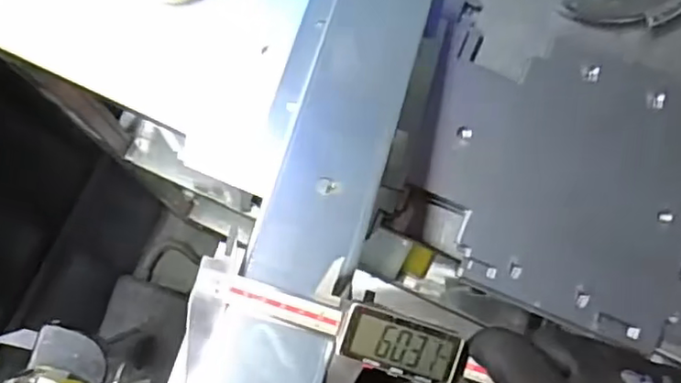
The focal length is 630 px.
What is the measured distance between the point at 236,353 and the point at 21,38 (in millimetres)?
306

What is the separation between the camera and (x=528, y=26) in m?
0.492

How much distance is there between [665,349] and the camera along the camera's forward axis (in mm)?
459

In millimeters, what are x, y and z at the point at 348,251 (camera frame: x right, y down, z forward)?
(4, 33, 339)

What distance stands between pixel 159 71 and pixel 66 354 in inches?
11.56

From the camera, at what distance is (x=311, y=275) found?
0.327 meters

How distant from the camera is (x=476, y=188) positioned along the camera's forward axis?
46.0 centimetres

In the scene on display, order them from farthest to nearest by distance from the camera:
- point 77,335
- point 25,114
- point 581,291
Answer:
point 25,114
point 77,335
point 581,291

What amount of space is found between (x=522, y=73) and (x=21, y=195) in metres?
1.045

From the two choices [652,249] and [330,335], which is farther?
[652,249]

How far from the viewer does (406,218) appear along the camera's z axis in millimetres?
463

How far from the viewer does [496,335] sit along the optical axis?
311 mm

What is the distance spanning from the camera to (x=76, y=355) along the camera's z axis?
0.577 metres

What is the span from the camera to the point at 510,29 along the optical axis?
1.610 ft

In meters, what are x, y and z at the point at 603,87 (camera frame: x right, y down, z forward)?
(0.188, -0.073, 0.482)

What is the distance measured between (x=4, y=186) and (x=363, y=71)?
1034 mm

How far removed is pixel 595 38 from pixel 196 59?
0.293 meters

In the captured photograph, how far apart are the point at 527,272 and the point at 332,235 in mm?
175

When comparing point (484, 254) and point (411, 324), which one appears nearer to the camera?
point (411, 324)

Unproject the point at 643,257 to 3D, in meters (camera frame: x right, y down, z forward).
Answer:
(0.213, 0.049, 0.462)

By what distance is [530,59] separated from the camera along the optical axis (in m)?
0.483

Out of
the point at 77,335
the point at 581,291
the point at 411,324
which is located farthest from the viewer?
the point at 77,335

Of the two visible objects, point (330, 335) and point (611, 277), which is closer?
point (330, 335)
